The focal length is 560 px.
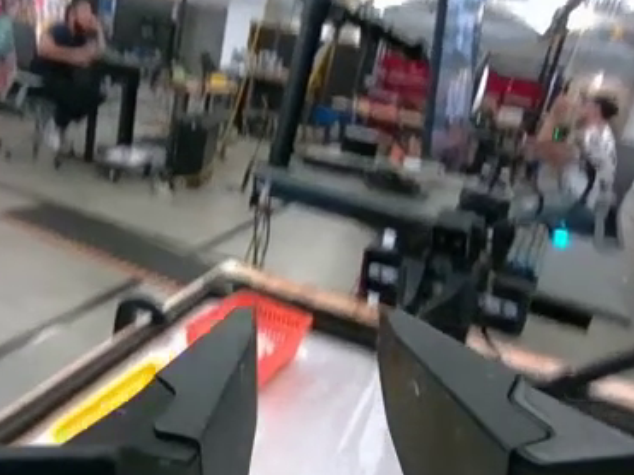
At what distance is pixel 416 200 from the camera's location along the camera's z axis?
48.00 inches

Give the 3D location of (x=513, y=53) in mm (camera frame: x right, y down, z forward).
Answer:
(1574, -1484, 4598)

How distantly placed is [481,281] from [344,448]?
0.238 m

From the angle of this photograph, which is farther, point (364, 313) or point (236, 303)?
point (364, 313)

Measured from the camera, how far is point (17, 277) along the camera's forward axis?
2.623 metres

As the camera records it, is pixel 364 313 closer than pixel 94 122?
Yes

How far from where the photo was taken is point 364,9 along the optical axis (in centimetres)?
125.0

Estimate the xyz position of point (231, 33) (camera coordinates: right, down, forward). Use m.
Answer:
(-0.788, -1.865, 4.995)

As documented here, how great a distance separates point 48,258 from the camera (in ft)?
9.447

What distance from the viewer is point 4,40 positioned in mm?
4739

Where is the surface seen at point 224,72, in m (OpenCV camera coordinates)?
(-0.869, -1.539, 5.107)

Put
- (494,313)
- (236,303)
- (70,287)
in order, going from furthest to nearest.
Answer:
(70,287) → (236,303) → (494,313)

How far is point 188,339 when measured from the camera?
2.157 feet

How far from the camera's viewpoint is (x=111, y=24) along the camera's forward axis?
4.266m

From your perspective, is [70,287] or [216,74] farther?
[216,74]

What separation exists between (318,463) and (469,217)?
12.12 inches

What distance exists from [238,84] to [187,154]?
3.239 ft

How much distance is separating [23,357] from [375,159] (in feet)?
5.114

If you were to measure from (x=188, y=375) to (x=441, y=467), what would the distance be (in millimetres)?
37

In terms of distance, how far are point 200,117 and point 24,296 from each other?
8.908 feet

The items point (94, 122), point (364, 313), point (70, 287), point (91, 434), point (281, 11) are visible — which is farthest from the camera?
point (281, 11)

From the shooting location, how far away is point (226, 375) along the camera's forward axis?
7.5 centimetres

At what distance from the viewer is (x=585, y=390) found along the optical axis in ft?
2.627
